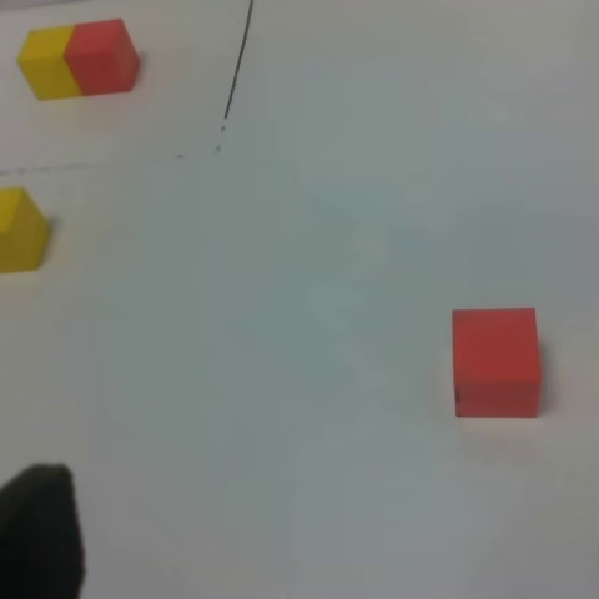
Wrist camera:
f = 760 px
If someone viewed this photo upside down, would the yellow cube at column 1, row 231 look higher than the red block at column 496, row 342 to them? no
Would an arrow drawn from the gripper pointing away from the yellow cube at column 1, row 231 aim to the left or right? right
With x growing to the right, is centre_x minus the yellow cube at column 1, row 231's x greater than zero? yes
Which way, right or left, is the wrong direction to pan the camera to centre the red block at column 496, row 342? left
